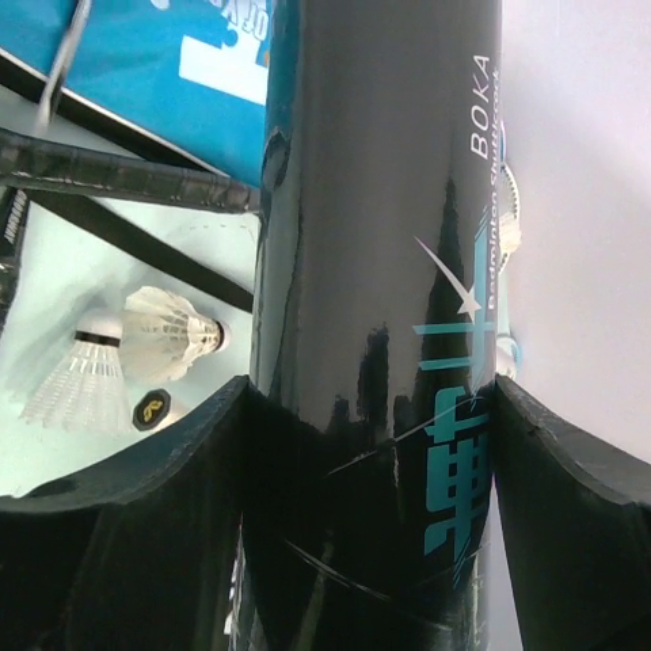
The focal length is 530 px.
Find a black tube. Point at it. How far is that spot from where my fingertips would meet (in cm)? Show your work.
Where the fingertips would meet: at (375, 392), depth ~ 14.9 cm
Black tube: at (372, 366), depth ~ 11.4 cm
Ahead = object depth - fingertip depth = 11.4 - 14.9 = -3.5 cm
Right of the fingertips ~ 0.0 cm
Down from the fingertips ~ -1.0 cm
Straight-line distance = sqrt(ahead**2 + right**2 + down**2) = sqrt((-3.5)**2 + 0.0**2 + (-1.0)**2) = 3.6 cm
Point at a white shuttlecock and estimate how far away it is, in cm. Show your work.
Pixel: (167, 335)
Edges: (156, 383), (185, 299)
Size in pixels = sqrt((185 - 156)**2 + (383 - 299)**2) = 89 px
Physical size ~ 6.1 cm
Distance from the camera = focal length * physical size / size in pixels = 530 * 6.1 / 89 = 36.3 cm
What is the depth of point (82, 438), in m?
0.366
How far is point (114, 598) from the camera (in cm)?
6.7
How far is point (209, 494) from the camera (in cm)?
10.1
